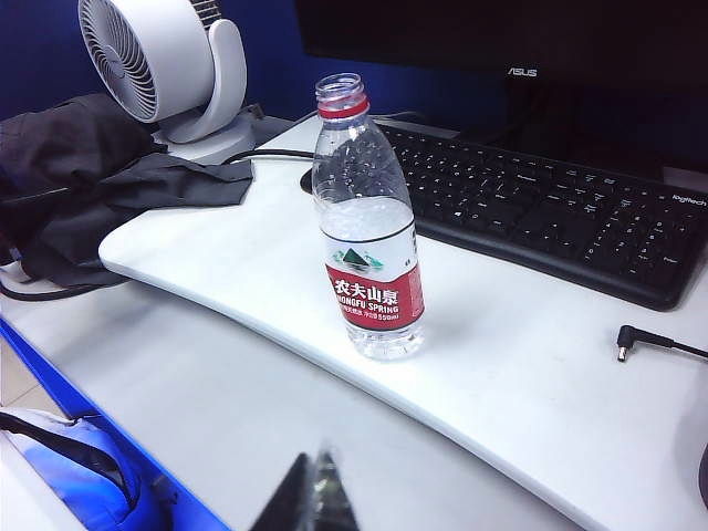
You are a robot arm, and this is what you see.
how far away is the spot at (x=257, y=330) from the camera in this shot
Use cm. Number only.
49.0

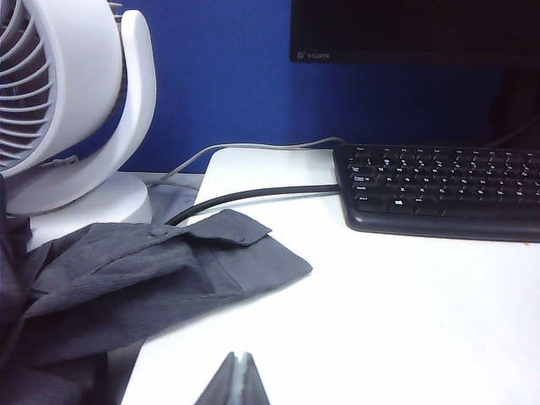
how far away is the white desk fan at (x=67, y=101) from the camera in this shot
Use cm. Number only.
28.4

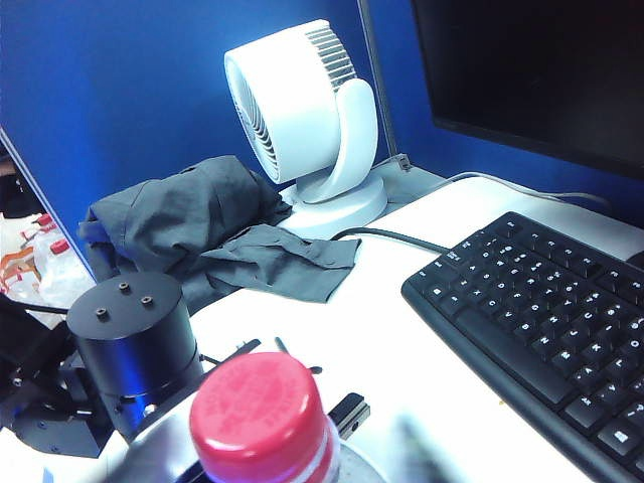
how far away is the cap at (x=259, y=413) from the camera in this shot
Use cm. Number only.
10.9

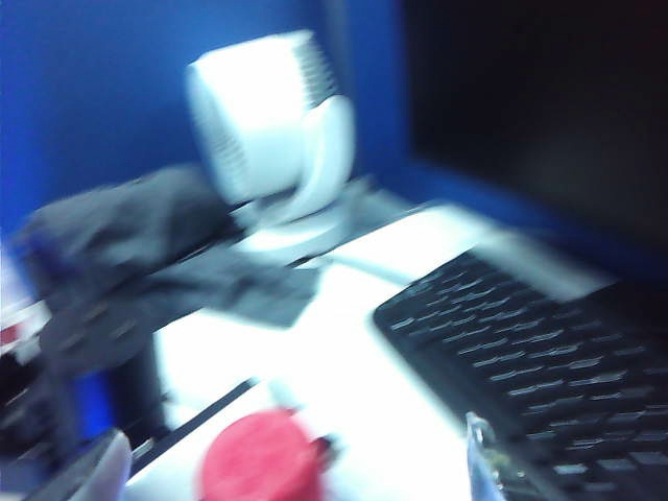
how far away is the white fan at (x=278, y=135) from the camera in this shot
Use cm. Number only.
59.5

